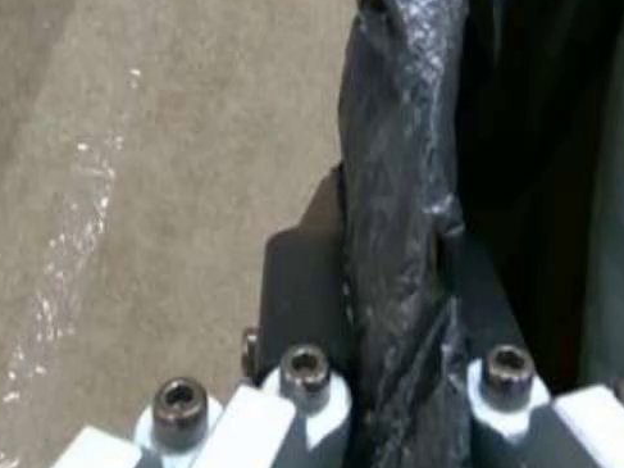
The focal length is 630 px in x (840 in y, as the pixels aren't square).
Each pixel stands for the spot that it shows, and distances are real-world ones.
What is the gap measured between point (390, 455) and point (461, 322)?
0.020m

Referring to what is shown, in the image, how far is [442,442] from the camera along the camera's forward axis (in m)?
0.092

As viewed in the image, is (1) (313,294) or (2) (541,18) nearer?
(1) (313,294)

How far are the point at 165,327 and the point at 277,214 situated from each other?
5.64 inches

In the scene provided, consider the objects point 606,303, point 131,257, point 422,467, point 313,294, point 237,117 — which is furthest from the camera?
point 237,117

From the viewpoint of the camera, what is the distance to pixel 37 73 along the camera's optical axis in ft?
2.327

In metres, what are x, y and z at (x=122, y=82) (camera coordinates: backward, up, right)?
(-0.713, 0.128, -0.214)

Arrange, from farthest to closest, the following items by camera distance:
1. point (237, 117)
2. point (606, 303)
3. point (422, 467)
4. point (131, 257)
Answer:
point (237, 117) > point (131, 257) > point (606, 303) > point (422, 467)

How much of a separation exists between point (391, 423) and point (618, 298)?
10.6 cm

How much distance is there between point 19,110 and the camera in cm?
68.3

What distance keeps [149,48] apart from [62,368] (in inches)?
12.36

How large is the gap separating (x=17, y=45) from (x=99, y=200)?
0.667ft

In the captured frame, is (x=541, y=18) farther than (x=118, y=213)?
No

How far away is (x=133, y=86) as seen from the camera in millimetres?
712

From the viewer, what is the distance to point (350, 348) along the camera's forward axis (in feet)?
0.343

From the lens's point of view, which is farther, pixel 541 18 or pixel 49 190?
pixel 49 190

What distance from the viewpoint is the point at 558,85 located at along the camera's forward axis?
0.167 metres

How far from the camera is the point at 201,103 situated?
710mm

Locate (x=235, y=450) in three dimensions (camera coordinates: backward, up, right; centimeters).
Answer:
(-8.2, -2.1, -1.0)

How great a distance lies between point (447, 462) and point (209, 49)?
0.700 metres

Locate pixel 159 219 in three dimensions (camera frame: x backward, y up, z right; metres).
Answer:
(-0.637, 0.010, -0.153)

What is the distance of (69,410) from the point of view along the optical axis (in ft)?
1.781

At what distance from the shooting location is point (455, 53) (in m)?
0.112
